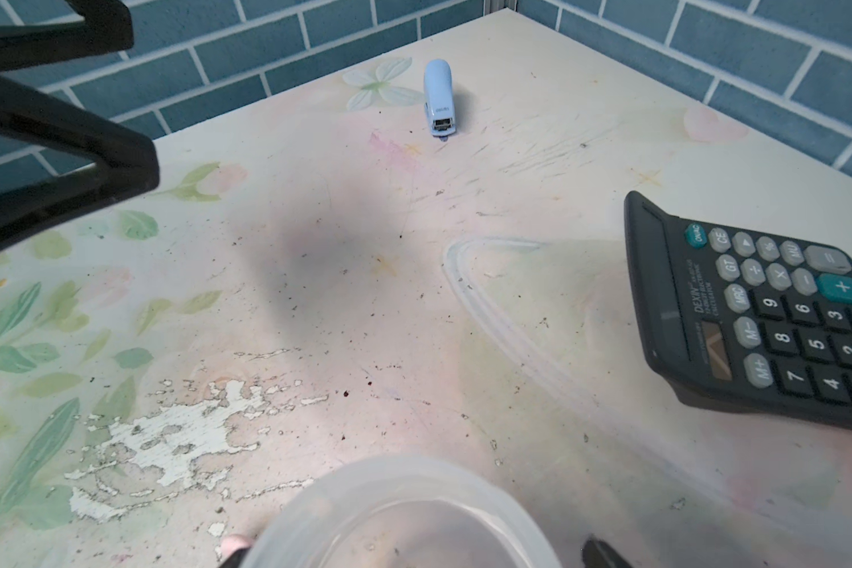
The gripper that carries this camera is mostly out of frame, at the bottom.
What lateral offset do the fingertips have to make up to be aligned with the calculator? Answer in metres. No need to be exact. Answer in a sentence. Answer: The lateral move that lines the hand up with the calculator is 0.19 m right.
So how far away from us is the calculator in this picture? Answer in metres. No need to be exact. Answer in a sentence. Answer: Along the camera's viewing axis, the calculator is 0.20 m out.
